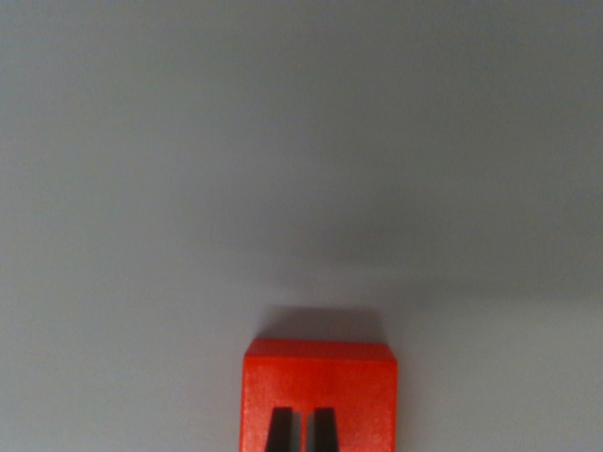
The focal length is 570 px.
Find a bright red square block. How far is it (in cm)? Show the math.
Position in the image: (304, 376)
Opposite edges: (242, 394), (395, 400)
Span in the image = √((395 - 242)² + (400 - 394)²) = 153 px
True span ≈ 4.3 cm
Depth = focal length · true span / span in the image = 570 · 4.3 / 153 = 16.0 cm
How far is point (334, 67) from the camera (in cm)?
17.6
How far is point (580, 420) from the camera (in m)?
0.178
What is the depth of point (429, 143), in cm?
17.6
